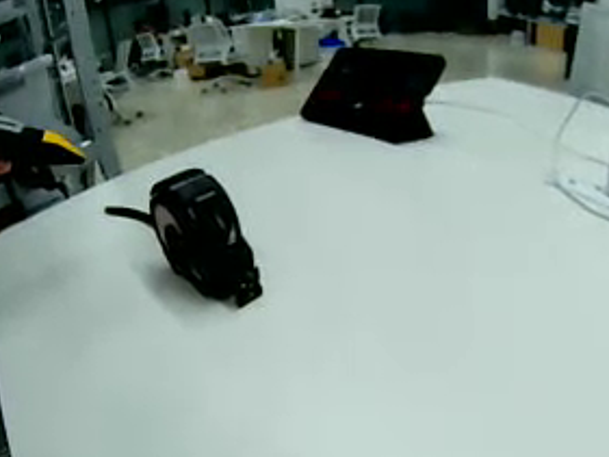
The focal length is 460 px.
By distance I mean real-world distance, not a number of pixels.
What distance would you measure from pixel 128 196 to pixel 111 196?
0.102ft

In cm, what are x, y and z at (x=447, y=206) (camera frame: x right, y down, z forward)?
(13.7, -2.4, 42.9)

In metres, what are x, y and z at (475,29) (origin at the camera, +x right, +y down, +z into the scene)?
(2.160, -2.672, 5.293)

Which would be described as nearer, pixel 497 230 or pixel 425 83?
pixel 497 230

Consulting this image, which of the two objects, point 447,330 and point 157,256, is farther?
point 157,256

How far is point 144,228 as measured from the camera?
44.0 centimetres

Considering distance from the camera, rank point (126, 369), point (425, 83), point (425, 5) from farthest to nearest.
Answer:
point (425, 5)
point (425, 83)
point (126, 369)

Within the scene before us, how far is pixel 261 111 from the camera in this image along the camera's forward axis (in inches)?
127.81

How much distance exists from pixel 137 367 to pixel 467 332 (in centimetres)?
21.6

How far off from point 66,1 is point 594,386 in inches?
43.53

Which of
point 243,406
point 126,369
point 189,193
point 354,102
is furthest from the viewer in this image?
point 354,102

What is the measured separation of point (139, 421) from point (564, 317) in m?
0.290

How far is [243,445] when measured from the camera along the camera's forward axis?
21.8 centimetres

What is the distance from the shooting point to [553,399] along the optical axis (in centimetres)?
22.4

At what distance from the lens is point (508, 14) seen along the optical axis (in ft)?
16.419

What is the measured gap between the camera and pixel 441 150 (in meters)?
0.558

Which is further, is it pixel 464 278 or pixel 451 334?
pixel 464 278

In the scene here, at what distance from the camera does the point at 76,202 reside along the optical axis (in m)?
0.557

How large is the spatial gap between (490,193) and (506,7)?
5.840 metres

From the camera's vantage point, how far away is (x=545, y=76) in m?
3.454

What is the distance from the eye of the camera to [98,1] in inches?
191.16

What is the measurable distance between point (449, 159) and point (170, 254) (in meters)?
0.350

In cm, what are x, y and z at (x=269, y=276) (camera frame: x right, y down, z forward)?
(-2.6, 3.6, 34.8)
